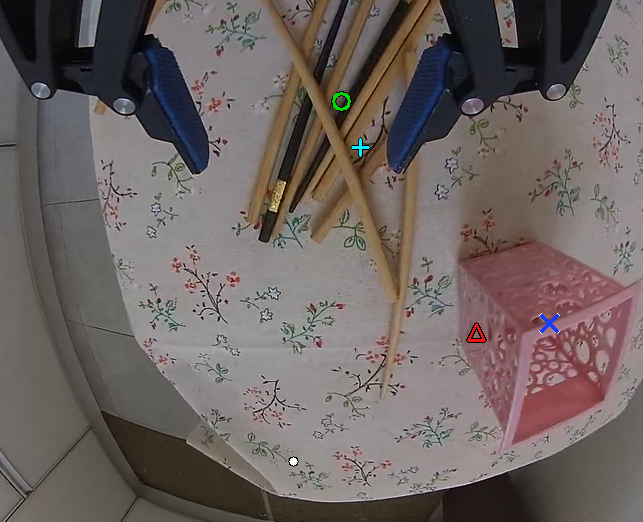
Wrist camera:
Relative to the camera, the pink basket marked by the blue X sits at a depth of 9.3 cm.
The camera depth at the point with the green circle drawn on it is 16.8 cm.
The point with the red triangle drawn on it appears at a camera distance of 17.0 cm.
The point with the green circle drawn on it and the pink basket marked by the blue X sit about 15.9 cm from each other.
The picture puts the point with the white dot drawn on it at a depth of 25.2 cm.
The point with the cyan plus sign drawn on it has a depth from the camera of 17.6 cm.
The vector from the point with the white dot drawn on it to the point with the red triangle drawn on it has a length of 20.6 cm.
